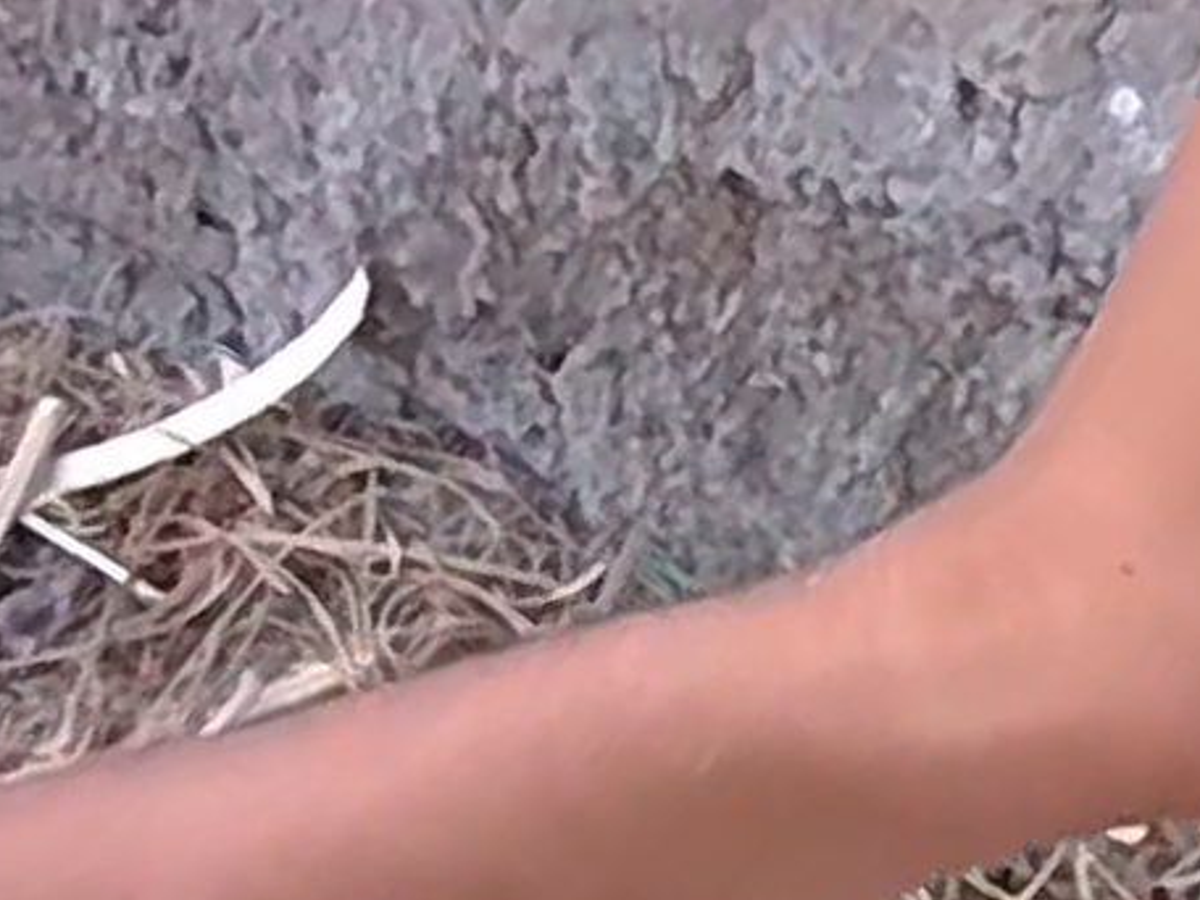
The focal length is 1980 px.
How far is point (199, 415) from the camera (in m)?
1.23
